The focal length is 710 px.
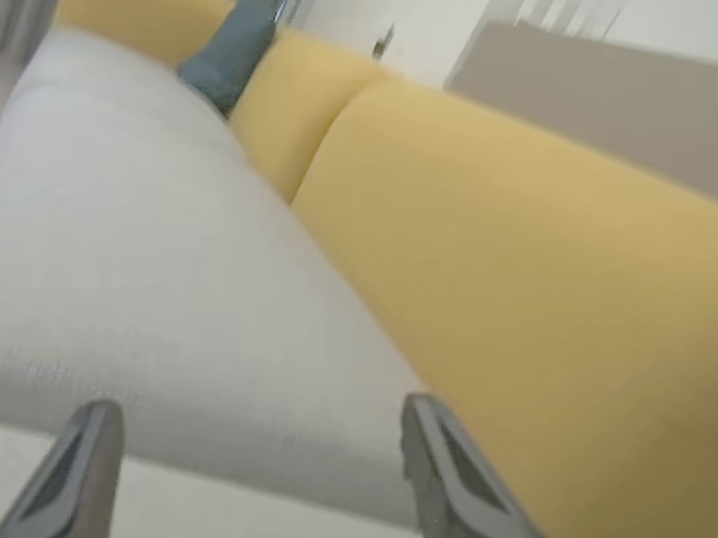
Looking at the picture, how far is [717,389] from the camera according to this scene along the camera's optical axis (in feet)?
2.18

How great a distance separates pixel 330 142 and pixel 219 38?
105.2cm

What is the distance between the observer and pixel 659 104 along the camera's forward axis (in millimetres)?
1290

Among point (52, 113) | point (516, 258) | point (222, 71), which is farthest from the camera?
point (222, 71)

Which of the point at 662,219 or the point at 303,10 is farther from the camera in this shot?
the point at 303,10

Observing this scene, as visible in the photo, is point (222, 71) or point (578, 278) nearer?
point (578, 278)

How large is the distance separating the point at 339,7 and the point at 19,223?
2448 mm

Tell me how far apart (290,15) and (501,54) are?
193.2 centimetres

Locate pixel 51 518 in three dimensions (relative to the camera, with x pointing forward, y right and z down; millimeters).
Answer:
(76, -36, 29)

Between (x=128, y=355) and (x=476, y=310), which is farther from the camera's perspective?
(x=476, y=310)

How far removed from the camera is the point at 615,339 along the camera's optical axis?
0.73m

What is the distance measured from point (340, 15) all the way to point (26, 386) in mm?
2573

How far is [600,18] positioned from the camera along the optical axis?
1.95 m

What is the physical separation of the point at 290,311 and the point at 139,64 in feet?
6.03

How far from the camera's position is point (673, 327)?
2.276ft

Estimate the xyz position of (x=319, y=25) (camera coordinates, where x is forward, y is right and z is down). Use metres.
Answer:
(3.018, -0.173, -0.984)

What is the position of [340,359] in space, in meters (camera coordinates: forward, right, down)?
(0.739, -0.019, 0.095)

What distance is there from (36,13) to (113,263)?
123.99 inches

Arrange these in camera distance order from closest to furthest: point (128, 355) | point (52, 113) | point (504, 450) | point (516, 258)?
1. point (128, 355)
2. point (504, 450)
3. point (516, 258)
4. point (52, 113)

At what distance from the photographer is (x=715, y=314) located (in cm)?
67.9

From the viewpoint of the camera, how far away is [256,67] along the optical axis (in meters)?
2.33

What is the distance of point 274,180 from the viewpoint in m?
1.75

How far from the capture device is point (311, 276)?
38.87 inches
